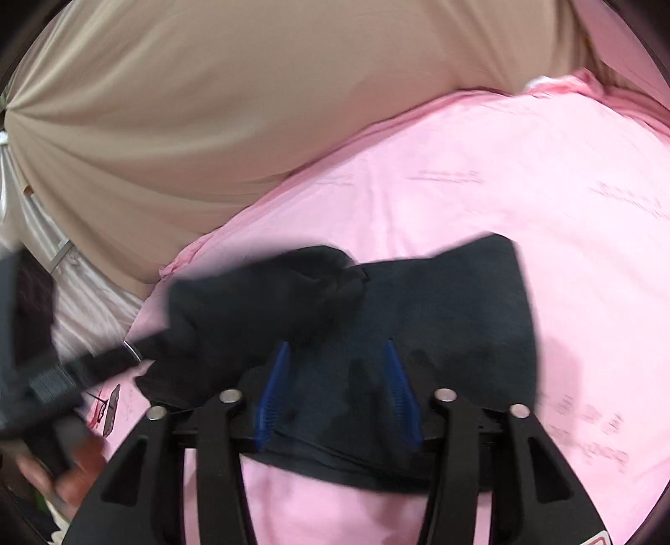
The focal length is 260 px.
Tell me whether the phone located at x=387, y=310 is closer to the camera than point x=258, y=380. I can't answer that: there isn't a phone in the photo.
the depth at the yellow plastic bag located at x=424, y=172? I can't answer that: there isn't a yellow plastic bag in the photo.
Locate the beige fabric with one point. x=210, y=105
